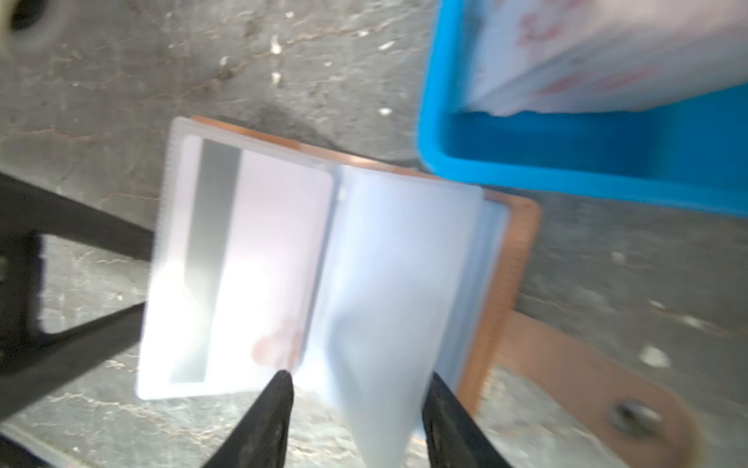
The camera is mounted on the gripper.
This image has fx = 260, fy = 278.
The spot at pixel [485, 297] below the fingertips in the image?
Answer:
No.
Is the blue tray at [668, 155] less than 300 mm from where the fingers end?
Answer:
Yes.
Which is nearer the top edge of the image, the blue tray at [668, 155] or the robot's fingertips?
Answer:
The blue tray at [668, 155].
